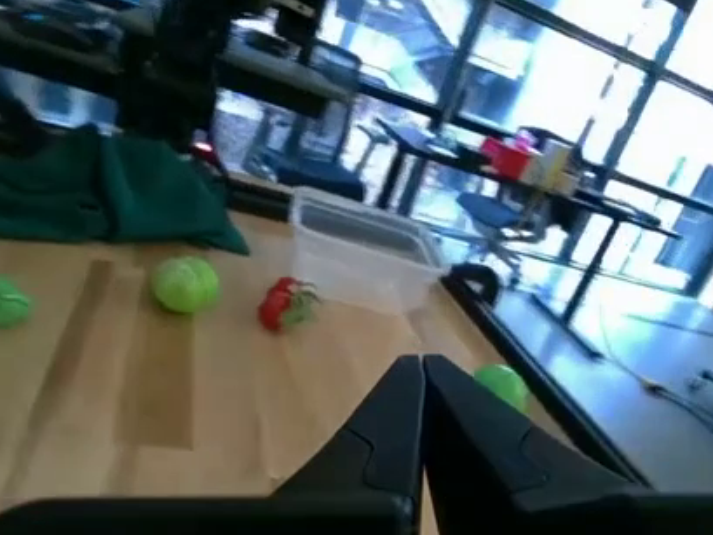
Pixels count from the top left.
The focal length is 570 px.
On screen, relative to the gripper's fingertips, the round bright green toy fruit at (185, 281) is higher.
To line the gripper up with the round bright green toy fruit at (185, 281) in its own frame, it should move 6.3 inches to the left and 4.0 inches down.
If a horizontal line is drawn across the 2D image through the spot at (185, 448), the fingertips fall above it.
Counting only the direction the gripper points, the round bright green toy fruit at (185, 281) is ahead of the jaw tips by 12.8 inches.
